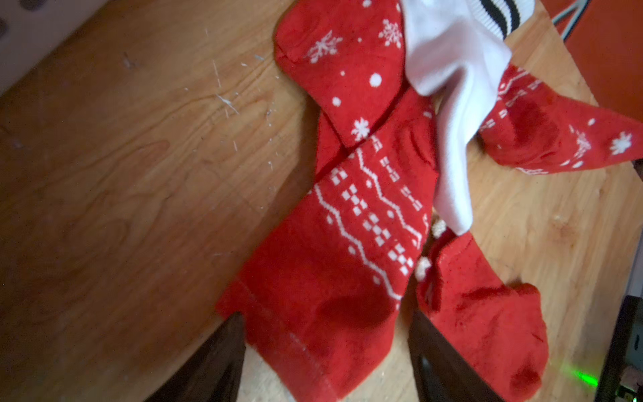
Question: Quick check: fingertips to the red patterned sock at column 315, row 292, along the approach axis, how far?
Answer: 1.3 centimetres

